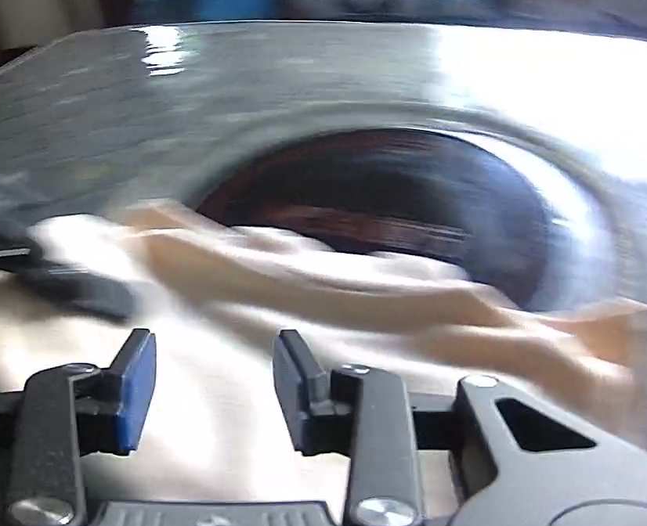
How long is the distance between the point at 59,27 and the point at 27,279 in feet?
9.744

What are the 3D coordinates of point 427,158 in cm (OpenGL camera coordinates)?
(6.9, 6.6, -37.2)

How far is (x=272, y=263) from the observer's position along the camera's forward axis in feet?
0.880

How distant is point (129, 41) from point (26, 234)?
0.564 metres

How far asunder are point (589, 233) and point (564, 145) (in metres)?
0.090

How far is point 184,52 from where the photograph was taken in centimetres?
59.5

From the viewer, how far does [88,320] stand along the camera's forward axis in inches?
8.50

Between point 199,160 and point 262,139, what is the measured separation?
0.161 feet

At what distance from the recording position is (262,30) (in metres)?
0.620

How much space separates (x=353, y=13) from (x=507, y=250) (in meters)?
1.462

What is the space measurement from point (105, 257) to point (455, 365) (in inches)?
6.67

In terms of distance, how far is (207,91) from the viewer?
49.6cm

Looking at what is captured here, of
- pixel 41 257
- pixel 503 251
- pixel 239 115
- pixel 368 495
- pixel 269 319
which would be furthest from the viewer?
pixel 239 115

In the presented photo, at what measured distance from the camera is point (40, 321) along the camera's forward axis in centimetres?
20.4

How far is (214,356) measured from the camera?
8.87 inches

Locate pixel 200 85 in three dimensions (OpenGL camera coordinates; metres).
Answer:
(-0.112, 0.164, -0.512)

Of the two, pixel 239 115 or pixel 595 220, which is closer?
pixel 595 220

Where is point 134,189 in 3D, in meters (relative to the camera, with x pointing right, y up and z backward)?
(-0.128, 0.049, -0.378)

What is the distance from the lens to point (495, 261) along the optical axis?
11.43 inches

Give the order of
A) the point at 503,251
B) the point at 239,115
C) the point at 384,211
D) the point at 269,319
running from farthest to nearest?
1. the point at 239,115
2. the point at 384,211
3. the point at 503,251
4. the point at 269,319

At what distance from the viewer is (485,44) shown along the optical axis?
1.670 feet

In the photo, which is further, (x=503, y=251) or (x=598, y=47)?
(x=598, y=47)

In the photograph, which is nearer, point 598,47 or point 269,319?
point 269,319
